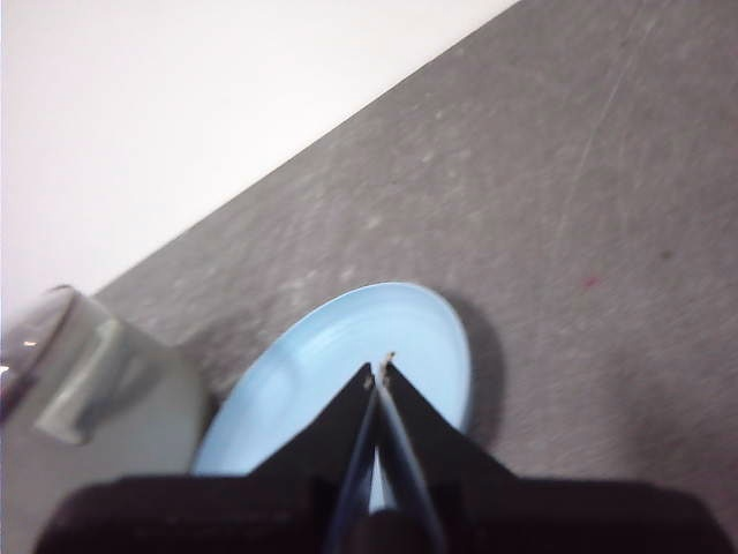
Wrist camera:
Which way must you shift to be aligned with the blue plate at (336, 358): left or right?
=> left
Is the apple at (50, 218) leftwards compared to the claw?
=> Not found.
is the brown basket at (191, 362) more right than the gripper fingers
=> Not visible.
